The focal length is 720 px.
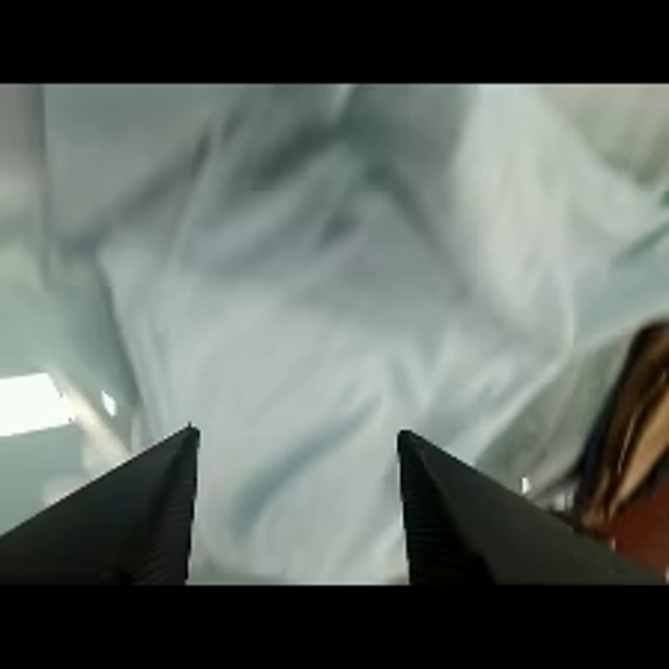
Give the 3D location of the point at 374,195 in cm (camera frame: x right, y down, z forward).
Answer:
(2.5, -6.1, 29.0)

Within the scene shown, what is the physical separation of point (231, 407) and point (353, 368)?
0.256 ft

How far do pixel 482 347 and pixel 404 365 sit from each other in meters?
0.087

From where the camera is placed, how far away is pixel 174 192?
0.704 ft

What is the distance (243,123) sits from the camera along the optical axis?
22.3 cm

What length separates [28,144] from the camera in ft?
0.577

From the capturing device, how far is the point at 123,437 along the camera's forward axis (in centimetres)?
24.2

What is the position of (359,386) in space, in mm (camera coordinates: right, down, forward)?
(23, 20, 350)

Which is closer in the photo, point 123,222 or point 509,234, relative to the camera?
point 123,222

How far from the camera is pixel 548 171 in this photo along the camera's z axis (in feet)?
1.296

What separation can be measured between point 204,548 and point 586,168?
312mm

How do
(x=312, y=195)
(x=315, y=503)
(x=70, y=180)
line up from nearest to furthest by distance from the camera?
(x=70, y=180) < (x=312, y=195) < (x=315, y=503)

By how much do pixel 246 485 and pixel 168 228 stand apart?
13.7 cm

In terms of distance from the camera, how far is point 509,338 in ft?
1.531

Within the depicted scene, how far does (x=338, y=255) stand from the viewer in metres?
0.290

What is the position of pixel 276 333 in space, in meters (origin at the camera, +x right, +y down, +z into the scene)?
(-0.014, -0.005, 0.282)

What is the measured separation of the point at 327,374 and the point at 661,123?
0.326 m

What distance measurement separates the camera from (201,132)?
8.36 inches

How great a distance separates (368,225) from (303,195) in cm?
4.6

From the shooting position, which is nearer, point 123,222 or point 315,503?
point 123,222

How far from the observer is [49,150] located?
7.10 inches

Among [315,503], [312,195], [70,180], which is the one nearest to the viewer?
[70,180]

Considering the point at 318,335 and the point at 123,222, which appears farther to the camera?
the point at 318,335
